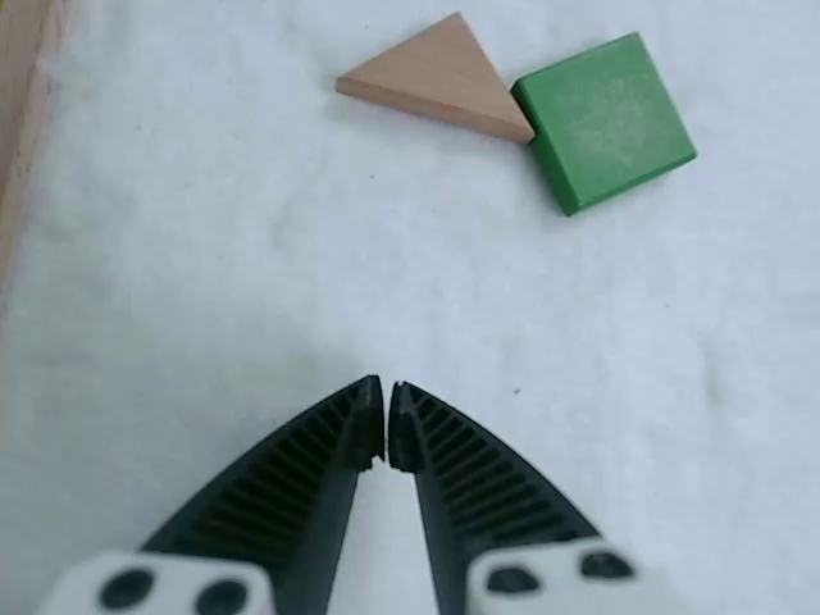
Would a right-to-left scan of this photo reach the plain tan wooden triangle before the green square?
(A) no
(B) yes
A
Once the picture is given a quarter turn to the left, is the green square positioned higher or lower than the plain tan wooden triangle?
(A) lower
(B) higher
B
